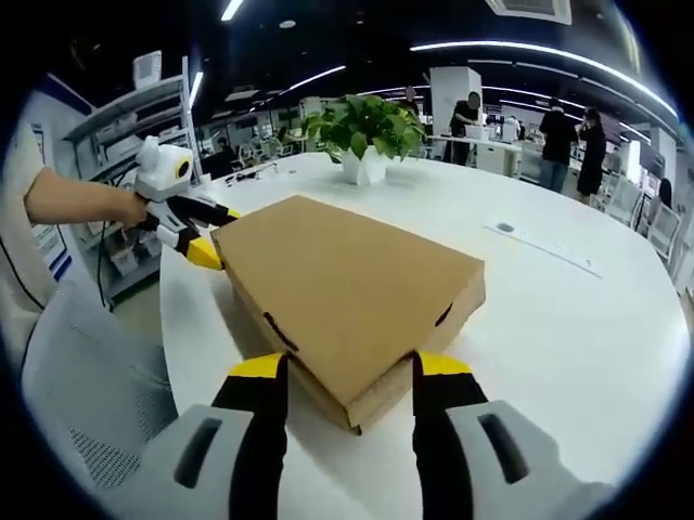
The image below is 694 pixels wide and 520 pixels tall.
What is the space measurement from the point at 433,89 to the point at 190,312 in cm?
607.1

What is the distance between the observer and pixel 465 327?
8.61 inches

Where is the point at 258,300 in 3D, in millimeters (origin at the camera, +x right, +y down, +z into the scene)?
(-62, 31, 150)

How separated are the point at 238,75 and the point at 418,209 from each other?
547.8cm

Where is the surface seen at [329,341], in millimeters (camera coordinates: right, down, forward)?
(-10, 45, 115)

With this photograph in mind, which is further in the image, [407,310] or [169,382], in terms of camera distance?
[169,382]

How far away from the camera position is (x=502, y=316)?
0.219 meters

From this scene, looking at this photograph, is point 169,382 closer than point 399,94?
Yes

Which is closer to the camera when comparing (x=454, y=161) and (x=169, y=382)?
(x=169, y=382)

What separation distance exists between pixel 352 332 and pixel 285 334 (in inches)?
1.52

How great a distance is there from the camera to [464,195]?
0.572 metres

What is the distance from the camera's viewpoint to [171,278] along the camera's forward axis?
0.353 m

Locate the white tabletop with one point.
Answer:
(564, 314)

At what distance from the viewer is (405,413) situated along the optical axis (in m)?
0.152

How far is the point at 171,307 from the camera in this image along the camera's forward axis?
0.934 ft

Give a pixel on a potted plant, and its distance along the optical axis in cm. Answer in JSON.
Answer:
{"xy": [363, 135], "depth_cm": 54.1}

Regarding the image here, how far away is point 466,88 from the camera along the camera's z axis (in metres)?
3.592

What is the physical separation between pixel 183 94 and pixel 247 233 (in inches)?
88.38

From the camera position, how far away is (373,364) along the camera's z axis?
3.94 inches
